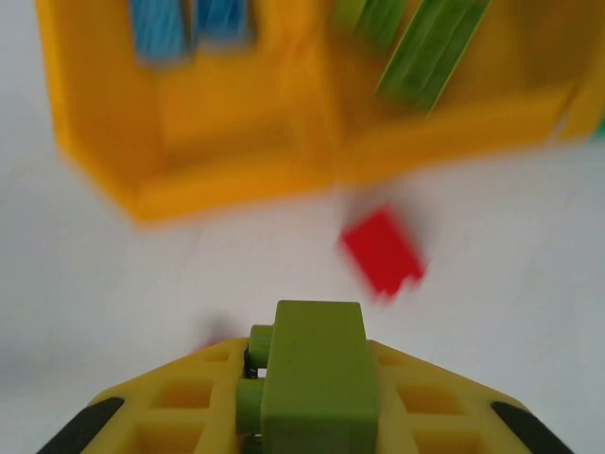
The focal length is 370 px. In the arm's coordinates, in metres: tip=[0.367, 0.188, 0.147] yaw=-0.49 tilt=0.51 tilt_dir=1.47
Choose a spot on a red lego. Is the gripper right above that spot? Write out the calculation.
Red lego: pixel (379, 245)
Spot straight below the gripper: (306, 359)
Error right in the picture ≈ 0.017 m
Error up in the picture ≈ 0.023 m
Picture right, in the arm's axes = (cos(yaw), sin(yaw)) = (cos(-0.49), sin(-0.49)) = (0.882, -0.471)
Picture up, in the arm's axes = (-sin(yaw), cos(yaw)) = (0.471, 0.882)
Move = error right × picture right + error up × picture up = 0.017 × (0.882, -0.471) + 0.023 × (0.471, 0.882) = (0.026, 0.012) m
Goal = tip + move = (0.367, 0.188) + (0.026, 0.012) = (0.393, 0.200) m
Distance to move = √(0.026² + 0.012²) = 0.029 m
Lined up (within 0.02 m)? 0.029 ≥ 0.02, so no
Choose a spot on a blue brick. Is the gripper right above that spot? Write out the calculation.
Blue brick: pixel (158, 24)
Spot straight below the gripper: (306, 359)
Error right in the picture ≈ -0.114 m
Error up in the picture ≈ 0.156 m
Picture right, in the arm's axes = (cos(yaw), sin(yaw)) = (cos(-0.49), sin(-0.49)) = (0.882, -0.471)
Picture up, in the arm's axes = (-sin(yaw), cos(yaw)) = (0.471, 0.882)
Move = error right × picture right + error up × picture up = -0.114 × (0.882, -0.471) + 0.156 × (0.471, 0.882) = (-0.027, 0.191) m
Goal = tip + move = (0.367, 0.188) + (-0.027, 0.191) = (0.340, 0.379) m
Distance to move = √((-0.027)² + 0.191²) = 0.193 m
Lined up (within 0.02 m)? 0.193 ≥ 0.02, so no
